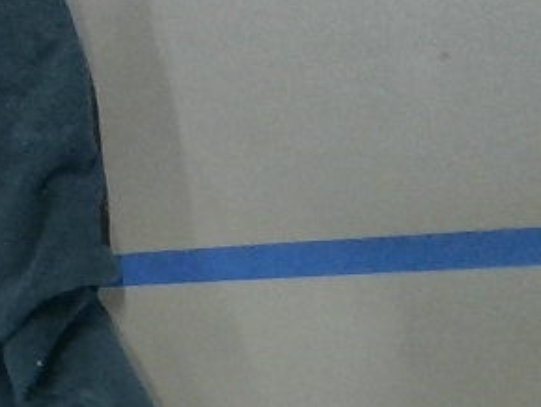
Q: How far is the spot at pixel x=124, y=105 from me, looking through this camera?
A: 25.4 cm
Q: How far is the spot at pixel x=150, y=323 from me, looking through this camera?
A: 25.4 cm
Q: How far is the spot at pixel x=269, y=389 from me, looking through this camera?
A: 24.7 cm
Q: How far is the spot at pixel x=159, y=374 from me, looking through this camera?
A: 25.4 cm
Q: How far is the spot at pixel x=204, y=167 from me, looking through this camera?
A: 24.9 cm
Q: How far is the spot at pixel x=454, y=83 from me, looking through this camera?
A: 23.5 cm
